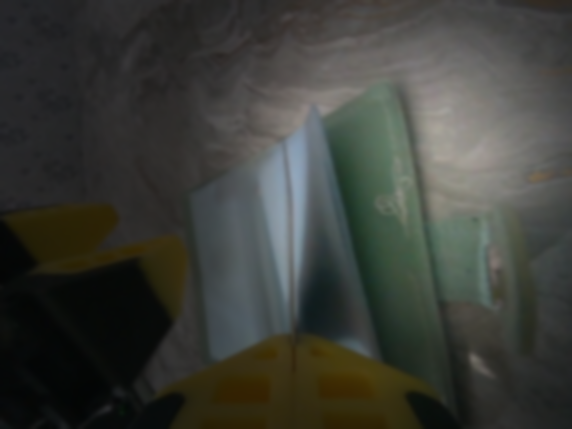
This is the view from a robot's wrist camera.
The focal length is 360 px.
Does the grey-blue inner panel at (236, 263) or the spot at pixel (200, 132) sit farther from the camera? The spot at pixel (200, 132).
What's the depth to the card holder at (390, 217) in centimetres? 10.8 cm.
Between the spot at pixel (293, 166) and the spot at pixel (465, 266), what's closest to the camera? The spot at pixel (465, 266).
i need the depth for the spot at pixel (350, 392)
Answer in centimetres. 7.2 cm.
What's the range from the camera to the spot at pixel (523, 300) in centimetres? 8.1 cm.
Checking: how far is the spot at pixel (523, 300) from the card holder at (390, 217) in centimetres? 4.0 cm.
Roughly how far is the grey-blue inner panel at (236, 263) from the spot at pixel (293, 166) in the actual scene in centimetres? 7.0 cm.
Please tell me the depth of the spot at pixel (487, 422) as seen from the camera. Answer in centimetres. 8.9 cm.
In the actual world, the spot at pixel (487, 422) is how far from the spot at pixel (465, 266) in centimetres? 4.0 cm.
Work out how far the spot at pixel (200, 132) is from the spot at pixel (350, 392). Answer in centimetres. 17.7 cm.
